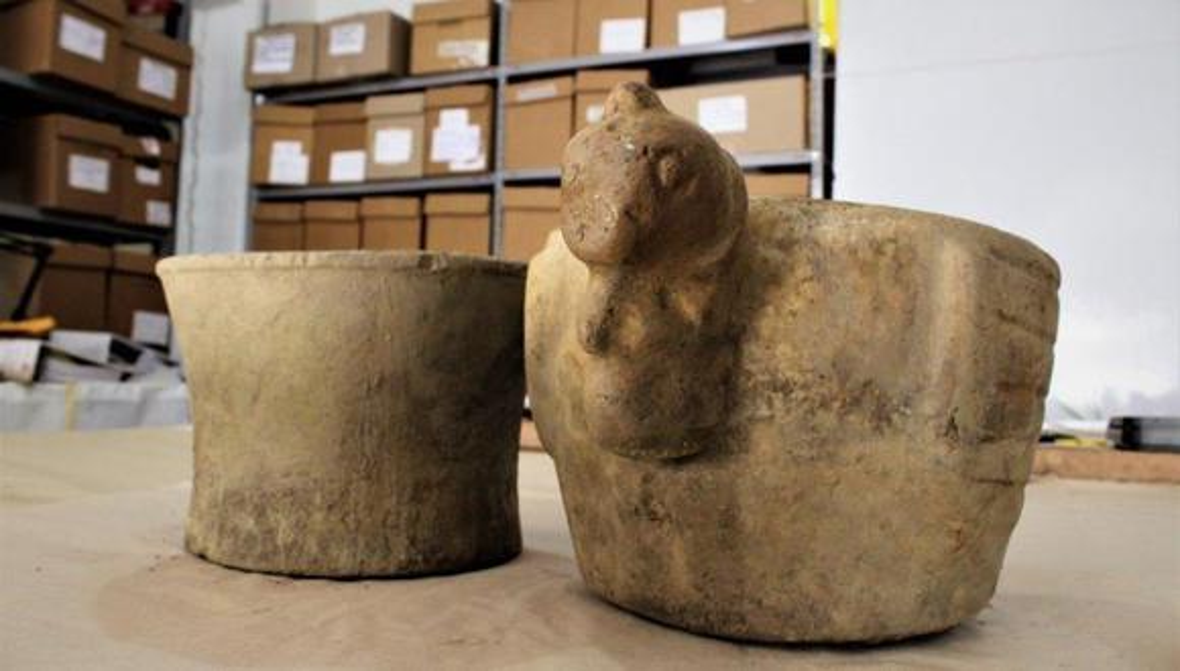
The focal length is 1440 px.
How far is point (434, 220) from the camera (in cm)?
399.2
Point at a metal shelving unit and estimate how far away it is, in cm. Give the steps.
Position in the image: (377, 86)
Endpoints: (265, 98), (495, 74)
Span in pixels = √((495 - 265)² + (98 - 74)²) = 231 px
True span ≈ 68.4 cm
Distance = focal length × true span / span in pixels = 1440 × 68.4 / 231 = 426.4 cm
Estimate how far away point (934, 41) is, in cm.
363.8
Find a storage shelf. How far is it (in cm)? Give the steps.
Position in the image: (534, 68)
Endpoints: (261, 96), (814, 35)
Span in pixels = √((814 - 261)² + (96 - 35)²) = 556 px
True span ≈ 165.9 cm
Distance = focal length × true span / span in pixels = 1440 × 165.9 / 556 = 429.7 cm
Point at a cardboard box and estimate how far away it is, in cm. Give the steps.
Position in the image: (747, 112)
Endpoints: (664, 102), (806, 118)
Span in pixels = √((806 - 664)² + (118 - 102)²) = 143 px
True span ≈ 36.0 cm
Distance = focal length × true span / span in pixels = 1440 × 36.0 / 143 = 362.5 cm
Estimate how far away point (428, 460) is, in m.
2.17
